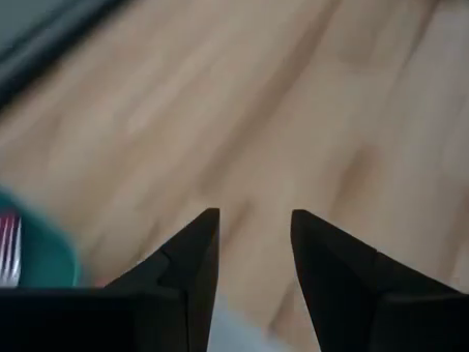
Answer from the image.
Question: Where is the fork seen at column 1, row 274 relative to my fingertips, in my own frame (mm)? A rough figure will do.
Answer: Head 214 mm to the left, 134 mm down and 148 mm forward.

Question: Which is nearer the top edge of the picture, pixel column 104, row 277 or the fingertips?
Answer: The fingertips are closer to the top edge than pixel column 104, row 277.

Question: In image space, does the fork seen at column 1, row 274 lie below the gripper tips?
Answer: Yes.

